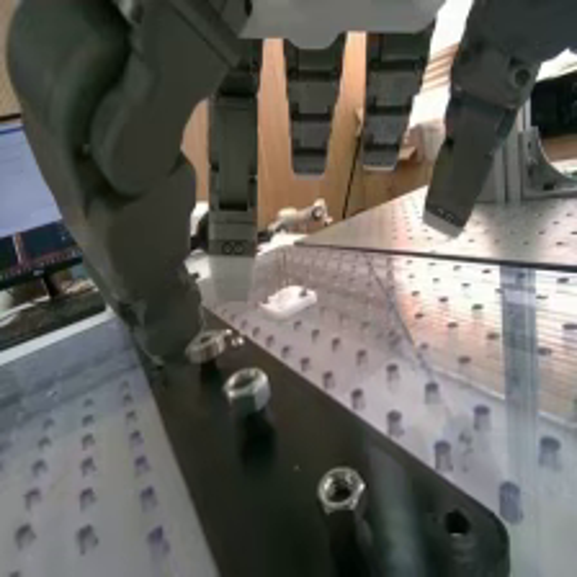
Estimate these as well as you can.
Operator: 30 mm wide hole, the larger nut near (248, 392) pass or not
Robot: Yep
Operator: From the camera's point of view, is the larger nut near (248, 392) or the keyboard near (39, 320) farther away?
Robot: keyboard
